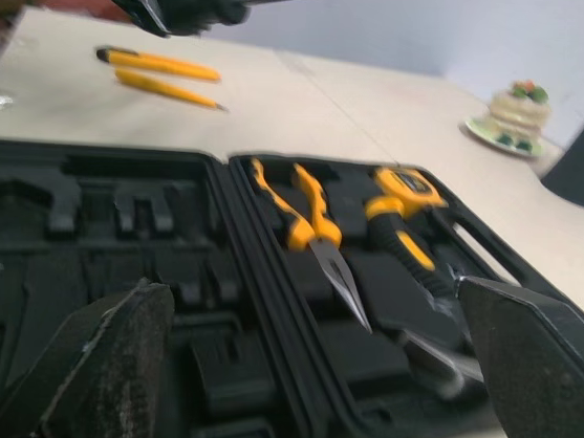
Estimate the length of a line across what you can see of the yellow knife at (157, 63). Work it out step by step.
Actual size: about 14.4 cm
Edges: (96, 53), (220, 74)
Size in the image = sqrt((220 - 96)^2 + (74 - 53)^2) = 126 px
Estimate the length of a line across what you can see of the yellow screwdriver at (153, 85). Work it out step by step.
Actual size: about 12.2 cm
Edges: (115, 73), (224, 107)
Size in the image = sqrt((224 - 115)^2 + (107 - 73)^2) = 114 px
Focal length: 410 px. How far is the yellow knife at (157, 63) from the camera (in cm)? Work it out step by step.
Depth = focal length * actual size / size in the image = 410 * 14.4 / 126 = 46.9 cm
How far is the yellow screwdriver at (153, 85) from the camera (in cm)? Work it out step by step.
Depth = focal length * actual size / size in the image = 410 * 12.2 / 114 = 43.9 cm
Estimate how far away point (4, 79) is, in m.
0.385
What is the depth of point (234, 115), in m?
0.440
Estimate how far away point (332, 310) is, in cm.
21.6
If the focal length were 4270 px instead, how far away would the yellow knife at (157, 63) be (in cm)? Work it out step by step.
Depth = focal length * actual size / size in the image = 4270 * 14.4 / 126 = 488.0 cm
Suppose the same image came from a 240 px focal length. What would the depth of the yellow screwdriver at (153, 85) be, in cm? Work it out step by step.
Depth = focal length * actual size / size in the image = 240 * 12.2 / 114 = 25.7 cm
